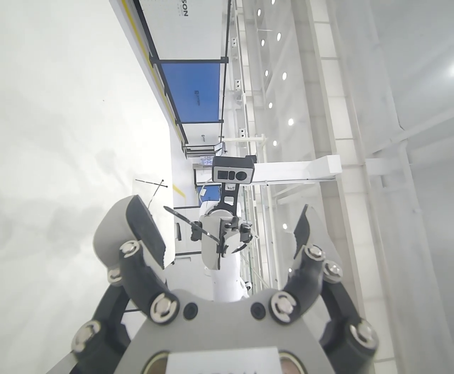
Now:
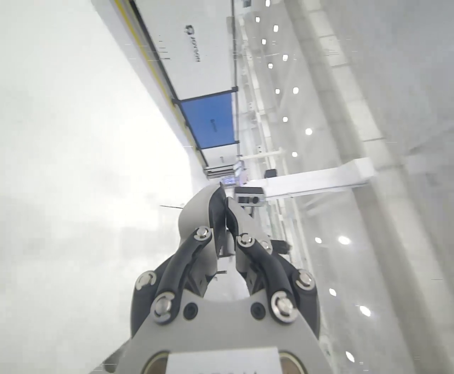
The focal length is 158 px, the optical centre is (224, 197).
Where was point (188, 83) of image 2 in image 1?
[171, 41]
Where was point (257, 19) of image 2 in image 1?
out of view
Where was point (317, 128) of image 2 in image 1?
[299, 120]
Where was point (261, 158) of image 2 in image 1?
[243, 143]
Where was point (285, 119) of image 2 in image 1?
[270, 105]
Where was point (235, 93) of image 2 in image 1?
[224, 65]
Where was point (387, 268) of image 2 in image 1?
[338, 253]
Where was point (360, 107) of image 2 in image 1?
[340, 105]
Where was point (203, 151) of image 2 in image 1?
[183, 125]
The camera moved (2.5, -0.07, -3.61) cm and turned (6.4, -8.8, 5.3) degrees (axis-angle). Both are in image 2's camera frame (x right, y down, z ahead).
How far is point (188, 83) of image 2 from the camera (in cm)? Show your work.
Match in image 1: (171, 41)
Lens distortion: small
With the camera's turn undone = (171, 41) rotated by (-6.4, 8.8, -5.3) degrees = (189, 81)
Disparity in y = 81 - 83 = -2 px, too small to triangulate
Estimated depth: about 209.3 cm
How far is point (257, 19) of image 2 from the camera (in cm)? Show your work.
Match in image 1: out of view, so can't triangulate
Estimated depth: about 520.6 cm
